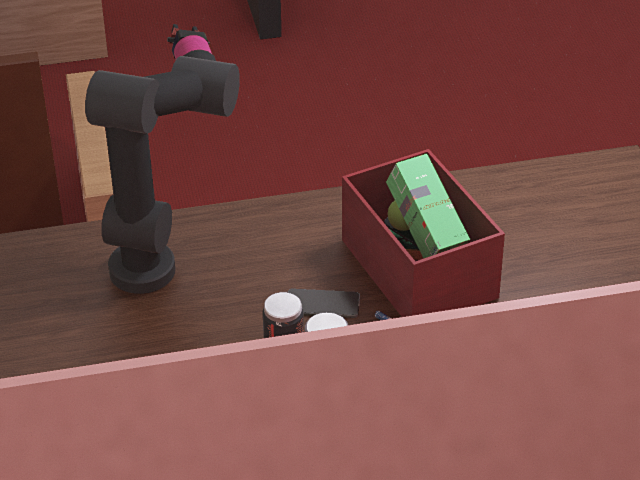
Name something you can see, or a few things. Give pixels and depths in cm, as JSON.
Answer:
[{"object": "box", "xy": [426, 206], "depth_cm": 307.3}]

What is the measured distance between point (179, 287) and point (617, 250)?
2.966ft

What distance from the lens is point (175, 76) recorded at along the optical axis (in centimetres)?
302.0

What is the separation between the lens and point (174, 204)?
15.135 feet

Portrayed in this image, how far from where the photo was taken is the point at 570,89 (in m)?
5.025

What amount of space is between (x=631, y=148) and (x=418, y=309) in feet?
2.493

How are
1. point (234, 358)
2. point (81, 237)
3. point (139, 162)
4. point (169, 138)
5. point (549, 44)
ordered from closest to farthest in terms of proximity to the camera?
1. point (234, 358)
2. point (139, 162)
3. point (81, 237)
4. point (169, 138)
5. point (549, 44)

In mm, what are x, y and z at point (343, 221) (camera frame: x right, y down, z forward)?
(48, -38, 3285)

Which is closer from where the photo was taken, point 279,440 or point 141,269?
point 279,440

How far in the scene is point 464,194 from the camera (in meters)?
3.174

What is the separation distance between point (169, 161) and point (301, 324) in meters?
1.843

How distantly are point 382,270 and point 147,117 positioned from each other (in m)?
0.571

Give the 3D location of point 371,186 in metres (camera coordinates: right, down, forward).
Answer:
(0.105, -0.109, 3.261)

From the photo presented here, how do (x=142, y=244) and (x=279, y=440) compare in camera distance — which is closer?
(x=279, y=440)

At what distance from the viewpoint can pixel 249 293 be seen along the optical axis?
3.205 m

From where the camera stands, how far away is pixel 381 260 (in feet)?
10.356

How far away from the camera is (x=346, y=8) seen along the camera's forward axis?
5.392 metres

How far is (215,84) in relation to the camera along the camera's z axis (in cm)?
304.0
